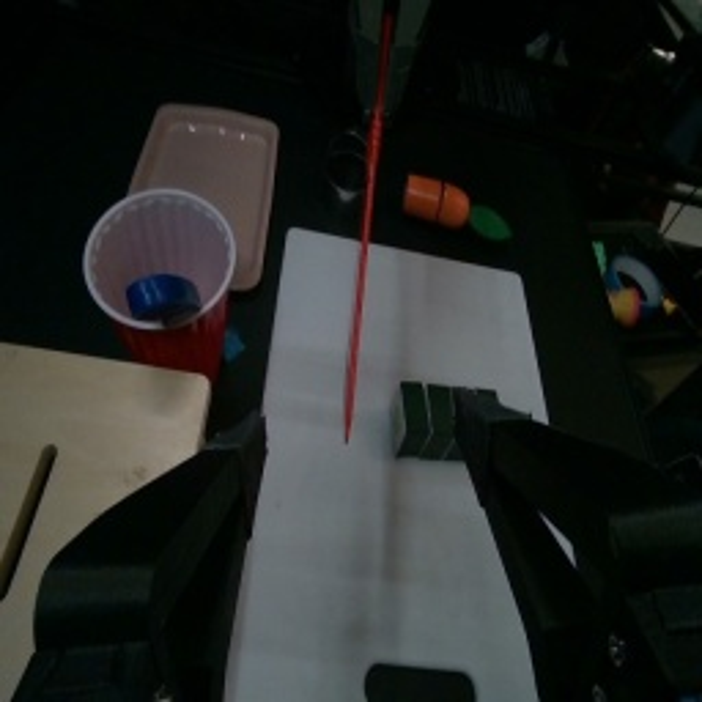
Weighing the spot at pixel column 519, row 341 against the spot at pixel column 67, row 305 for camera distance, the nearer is the spot at pixel column 67, row 305.
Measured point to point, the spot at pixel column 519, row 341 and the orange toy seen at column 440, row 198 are 144 millimetres apart.
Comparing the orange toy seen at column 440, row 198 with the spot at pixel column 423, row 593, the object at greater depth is the orange toy seen at column 440, row 198.
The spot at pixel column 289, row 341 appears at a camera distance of 388 millimetres.
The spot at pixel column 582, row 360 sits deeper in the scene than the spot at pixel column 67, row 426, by 220 millimetres.
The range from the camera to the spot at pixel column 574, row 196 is 551 millimetres.
